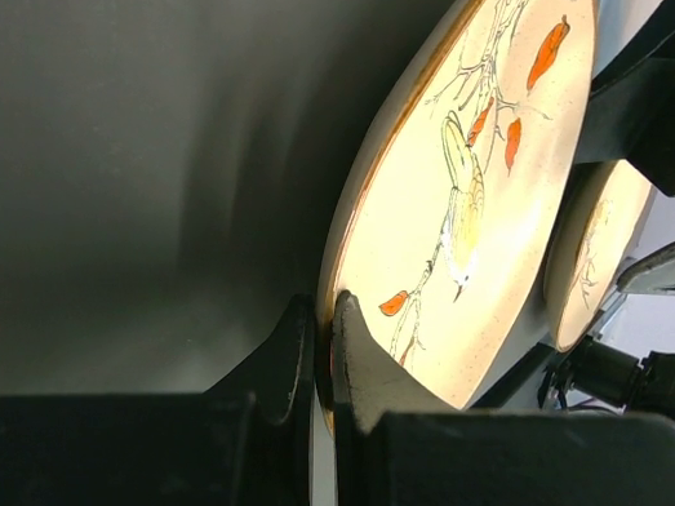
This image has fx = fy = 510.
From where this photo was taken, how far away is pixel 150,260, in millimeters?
117
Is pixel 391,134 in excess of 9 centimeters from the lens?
yes
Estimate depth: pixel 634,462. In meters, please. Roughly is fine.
0.03
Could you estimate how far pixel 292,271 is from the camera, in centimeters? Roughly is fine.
16
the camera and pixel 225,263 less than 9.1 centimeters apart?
no
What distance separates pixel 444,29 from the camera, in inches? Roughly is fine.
5
